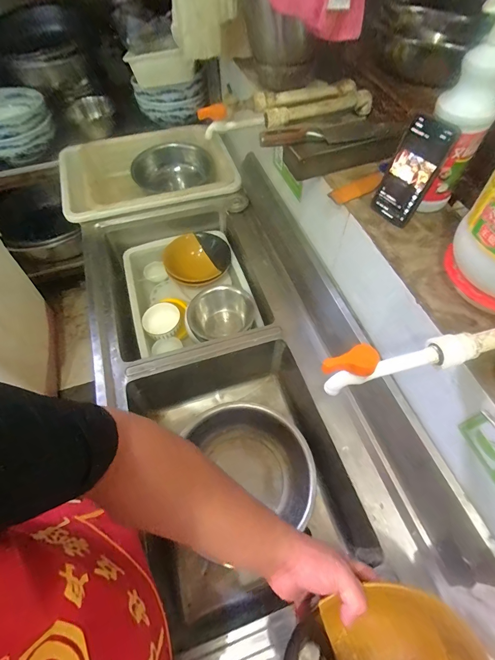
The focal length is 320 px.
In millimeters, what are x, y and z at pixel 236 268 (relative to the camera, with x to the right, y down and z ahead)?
(-35, -198, 1029)

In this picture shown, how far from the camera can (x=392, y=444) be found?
0.635 metres

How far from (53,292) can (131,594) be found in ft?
5.233

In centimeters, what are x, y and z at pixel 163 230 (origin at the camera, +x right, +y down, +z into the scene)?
(-29.4, -34.7, 112.1)

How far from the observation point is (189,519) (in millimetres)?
344

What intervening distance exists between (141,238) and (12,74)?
68.9cm

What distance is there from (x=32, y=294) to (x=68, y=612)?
1.469m

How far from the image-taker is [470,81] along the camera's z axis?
42.9cm

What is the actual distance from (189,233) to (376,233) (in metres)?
0.727

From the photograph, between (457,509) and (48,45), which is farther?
(48,45)

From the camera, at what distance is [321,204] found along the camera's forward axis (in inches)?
27.15

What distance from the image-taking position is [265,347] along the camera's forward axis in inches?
32.76

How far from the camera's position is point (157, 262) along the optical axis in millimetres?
1119

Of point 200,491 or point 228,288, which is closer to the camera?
point 200,491

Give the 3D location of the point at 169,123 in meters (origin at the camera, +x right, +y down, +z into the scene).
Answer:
(-0.300, -0.800, 1.244)

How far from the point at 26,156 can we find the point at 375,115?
114.3 cm

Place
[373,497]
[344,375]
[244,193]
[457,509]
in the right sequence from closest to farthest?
[344,375] < [457,509] < [373,497] < [244,193]

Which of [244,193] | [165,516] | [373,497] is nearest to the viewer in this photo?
[165,516]

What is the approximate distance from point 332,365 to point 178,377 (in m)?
0.530

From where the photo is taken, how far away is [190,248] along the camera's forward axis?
104.2cm

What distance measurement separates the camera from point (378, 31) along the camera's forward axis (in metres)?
0.729

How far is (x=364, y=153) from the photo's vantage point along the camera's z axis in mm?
655

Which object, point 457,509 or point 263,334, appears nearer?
point 457,509
